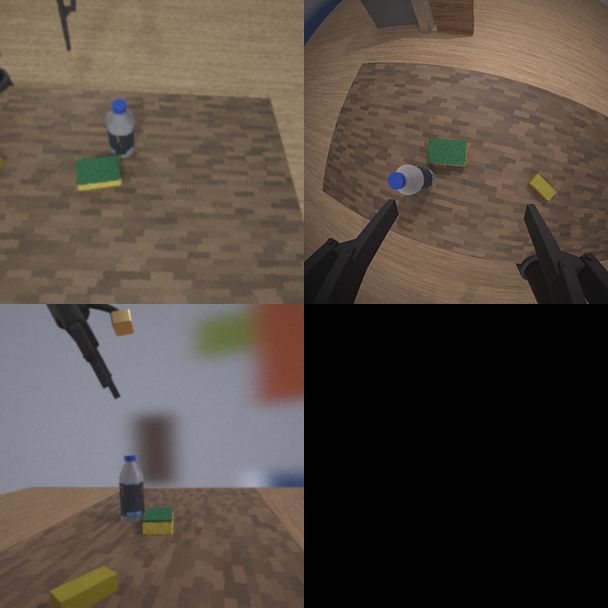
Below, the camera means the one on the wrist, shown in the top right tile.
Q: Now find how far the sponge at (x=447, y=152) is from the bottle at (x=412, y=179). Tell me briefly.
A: Just about 12.8cm.
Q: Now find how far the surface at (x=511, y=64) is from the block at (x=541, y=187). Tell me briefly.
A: Just about 127.1cm.
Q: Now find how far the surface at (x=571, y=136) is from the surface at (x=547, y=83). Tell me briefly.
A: Just about 107.8cm.
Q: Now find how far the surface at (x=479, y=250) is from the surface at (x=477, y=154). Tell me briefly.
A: Just about 26.7cm.
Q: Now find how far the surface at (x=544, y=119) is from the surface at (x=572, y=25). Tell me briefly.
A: Just about 226.2cm.
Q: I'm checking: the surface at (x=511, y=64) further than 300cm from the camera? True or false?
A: False.
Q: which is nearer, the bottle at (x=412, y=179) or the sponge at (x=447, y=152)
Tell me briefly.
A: The bottle is in front.
